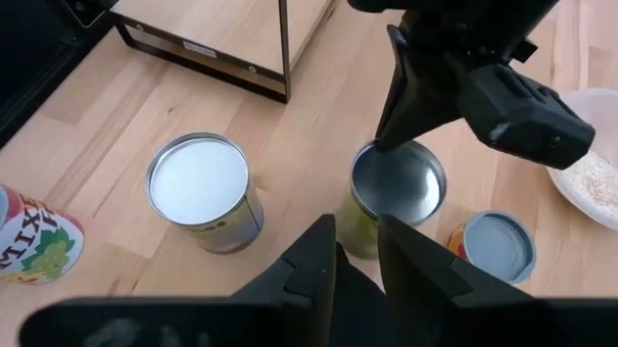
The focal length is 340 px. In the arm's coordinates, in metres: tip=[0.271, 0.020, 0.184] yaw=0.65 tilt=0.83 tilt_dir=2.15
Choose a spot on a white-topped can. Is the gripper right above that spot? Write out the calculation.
White-topped can: pixel (199, 191)
Spot straight below the gripper: (320, 305)
Error right in the picture ≈ -0.087 m
Error up in the picture ≈ 0.060 m
Picture right, in the arm's axes = (cos(yaw), sin(yaw)) = (cos(0.65), sin(0.65)) = (0.796, 0.605)
Picture up, in the arm's axes = (-sin(yaw), cos(yaw)) = (-0.605, 0.796)
Move = error right · picture right + error up · picture up = -0.087 · (0.796, 0.605) + 0.060 · (-0.605, 0.796) = (-0.106, -0.005) m
New position = tip + move = (0.271, 0.020) + (-0.106, -0.005) = (0.165, 0.015) m
Length of the move = √((-0.106)² + (-0.005)²) = 0.106 m
Lined up (within 0.02 m)? 0.106 ≥ 0.02, so no
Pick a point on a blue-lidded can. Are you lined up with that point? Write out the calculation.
Blue-lidded can: pixel (492, 245)
Spot straight below the gripper: (320, 305)
Error right in the picture ≈ 0.149 m
Error up in the picture ≈ 0.047 m
Picture right, in the arm's axes = (cos(yaw), sin(yaw)) = (cos(0.65), sin(0.65)) = (0.796, 0.605)
Picture up, in the arm's axes = (-sin(yaw), cos(yaw)) = (-0.605, 0.796)
Move = error right · picture right + error up · picture up = 0.149 · (0.796, 0.605) + 0.047 · (-0.605, 0.796) = (0.090, 0.128) m
New position = tip + move = (0.271, 0.020) + (0.090, 0.128) = (0.361, 0.148) m
Length of the move = √(0.090² + 0.128²) = 0.156 m
Lined up (within 0.02 m)? 0.156 ≥ 0.02, so no
